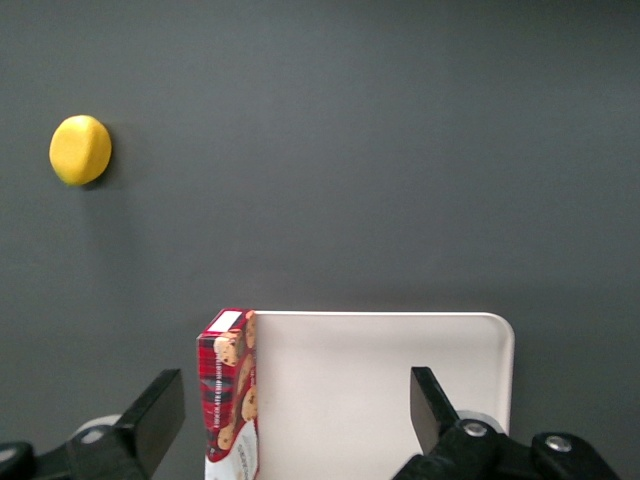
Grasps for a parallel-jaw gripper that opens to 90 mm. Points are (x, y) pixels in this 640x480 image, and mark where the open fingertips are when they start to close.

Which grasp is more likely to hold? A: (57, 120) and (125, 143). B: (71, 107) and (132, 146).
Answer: A

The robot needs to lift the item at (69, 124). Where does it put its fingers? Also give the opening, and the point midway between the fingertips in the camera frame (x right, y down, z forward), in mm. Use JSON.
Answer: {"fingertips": [[81, 113], [81, 189]], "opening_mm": 90, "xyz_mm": [-290, -112, 464]}

